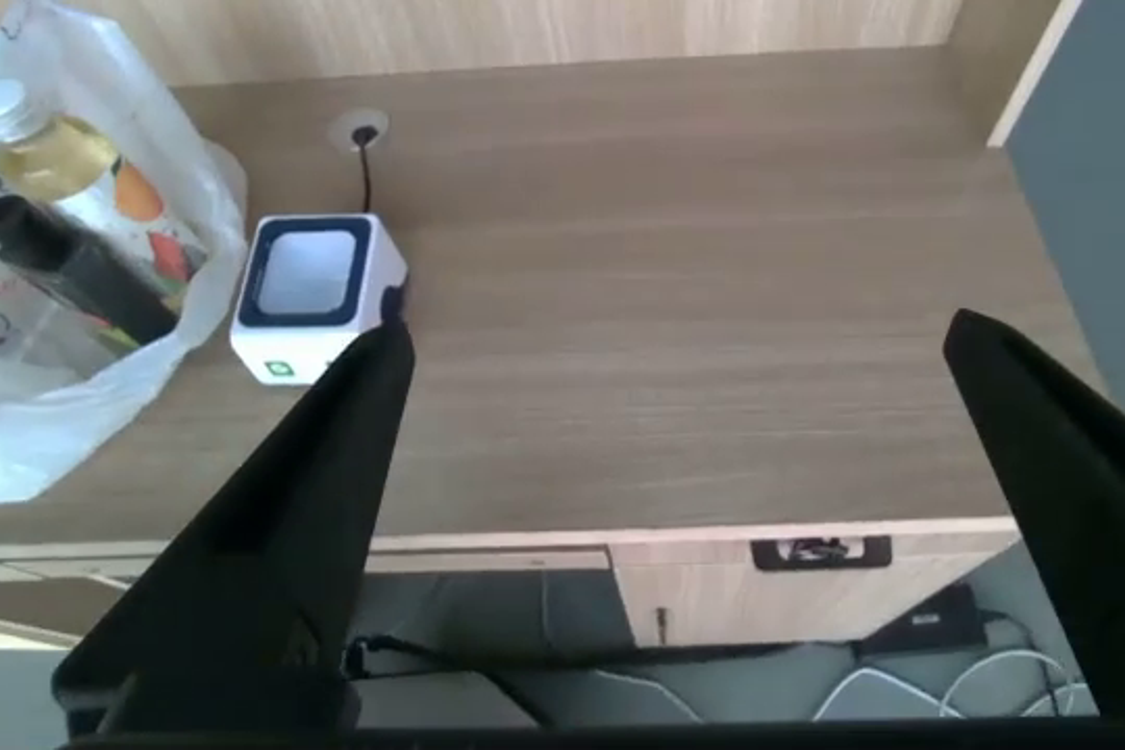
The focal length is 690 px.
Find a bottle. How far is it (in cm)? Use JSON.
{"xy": [63, 165], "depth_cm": 43.8}
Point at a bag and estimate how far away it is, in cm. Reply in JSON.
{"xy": [48, 403], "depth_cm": 42.0}
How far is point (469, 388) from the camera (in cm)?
49.6
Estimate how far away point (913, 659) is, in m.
1.041
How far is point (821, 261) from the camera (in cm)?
53.9
